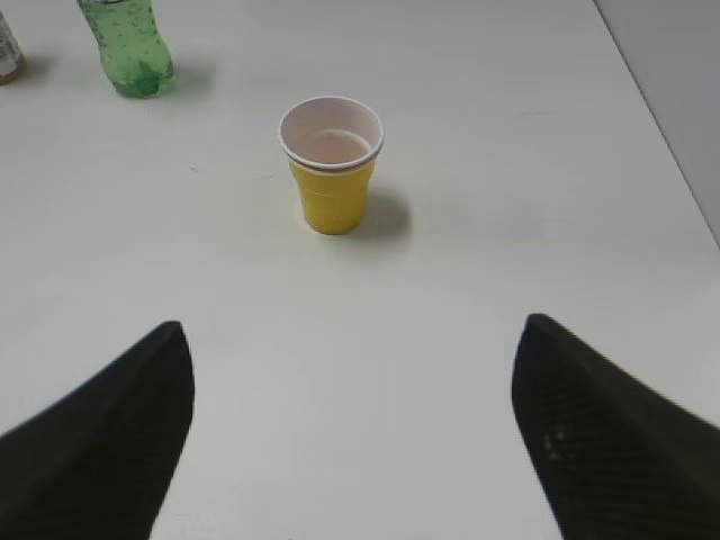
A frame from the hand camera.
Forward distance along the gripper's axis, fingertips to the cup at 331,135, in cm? Ignoring sideways offset, the cup at 331,135 is ahead of the fingertips along the tool axis by 30.0 cm.
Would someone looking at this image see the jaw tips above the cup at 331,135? No.
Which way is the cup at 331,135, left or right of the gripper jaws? The cup at 331,135 is positioned to the gripper's left.
